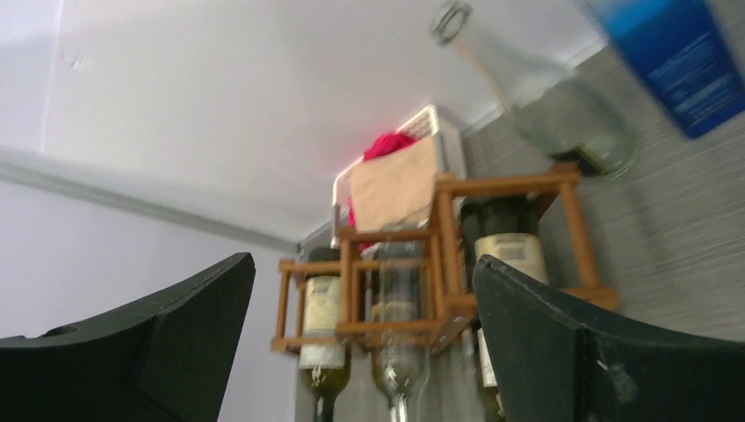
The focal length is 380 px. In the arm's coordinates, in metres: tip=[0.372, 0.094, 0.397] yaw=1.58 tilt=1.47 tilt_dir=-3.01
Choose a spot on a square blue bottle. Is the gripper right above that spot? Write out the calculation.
Square blue bottle: pixel (669, 41)
Spot straight below the gripper: (675, 363)
Gap right in the image ≈ 0.117 m
Gap up in the image ≈ 0.212 m
Image right, in the arm's axes = (cos(yaw), sin(yaw)) = (cos(1.58), sin(1.58)) = (-0.009, 1.000)
Image up, in the arm's axes = (-sin(yaw), cos(yaw)) = (-1.000, -0.009)
Move = gap right × image right + gap up × image up = 0.117 × (-0.009, 1.000) + 0.212 × (-1.000, -0.009) = (-0.213, 0.115) m
Target = tip + move = (0.372, 0.094) + (-0.213, 0.115) = (0.159, 0.209) m
Length of the move = √((-0.213)² + 0.115²) = 0.242 m
Lined up (within 0.02 m)? 0.242 ≥ 0.02, so no
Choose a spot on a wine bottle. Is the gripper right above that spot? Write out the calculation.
Wine bottle: pixel (497, 219)
Spot straight below the gripper: (675, 363)
Gap right in the image ≈ -0.053 m
Gap up in the image ≈ 0.119 m
Image right, in the arm's axes = (cos(yaw), sin(yaw)) = (cos(1.58), sin(1.58)) = (-0.009, 1.000)
Image up, in the arm's axes = (-sin(yaw), cos(yaw)) = (-1.000, -0.009)
Move = gap right × image right + gap up × image up = -0.053 × (-0.009, 1.000) + 0.119 × (-1.000, -0.009) = (-0.119, -0.054) m
Target = tip + move = (0.372, 0.094) + (-0.119, -0.054) = (0.253, 0.040) m
Length of the move = √((-0.119)² + (-0.054)²) = 0.131 m
Lined up (within 0.02 m)? 0.131 ≥ 0.02, so no
